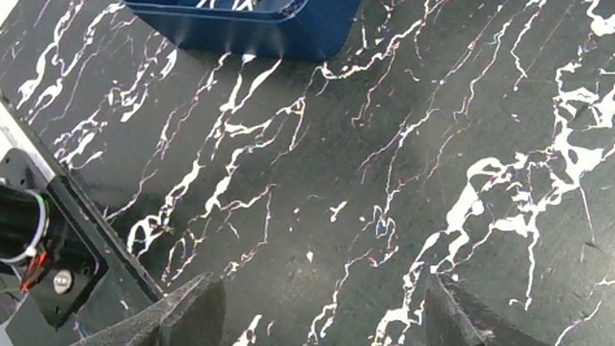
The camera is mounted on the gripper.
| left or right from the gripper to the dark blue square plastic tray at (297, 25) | Left. |
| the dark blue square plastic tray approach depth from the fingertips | 0.252 m. |
